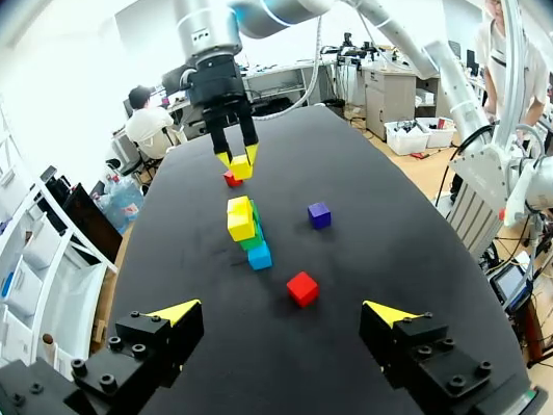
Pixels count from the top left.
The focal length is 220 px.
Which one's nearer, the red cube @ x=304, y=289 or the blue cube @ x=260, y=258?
the red cube
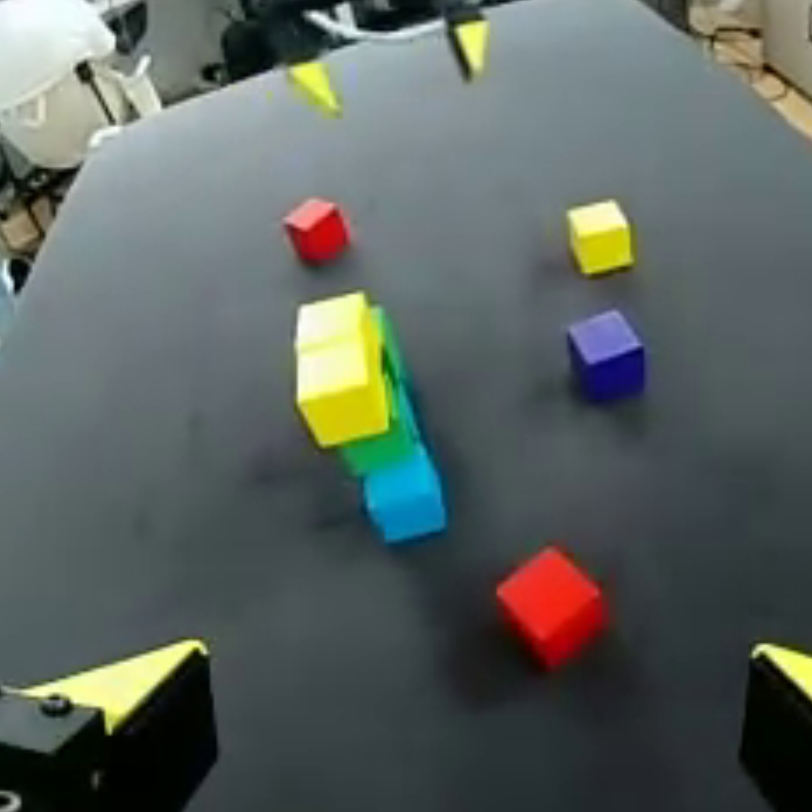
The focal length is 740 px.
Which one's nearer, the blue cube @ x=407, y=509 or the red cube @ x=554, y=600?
the red cube
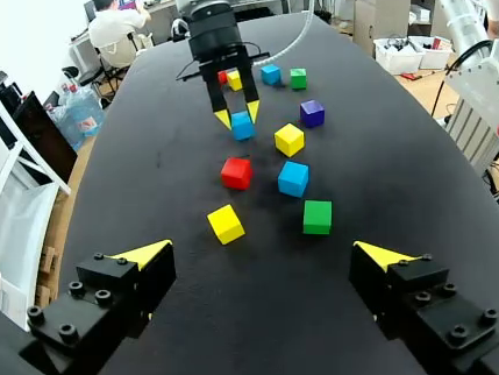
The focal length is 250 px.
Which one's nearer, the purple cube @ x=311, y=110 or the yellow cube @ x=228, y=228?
the yellow cube
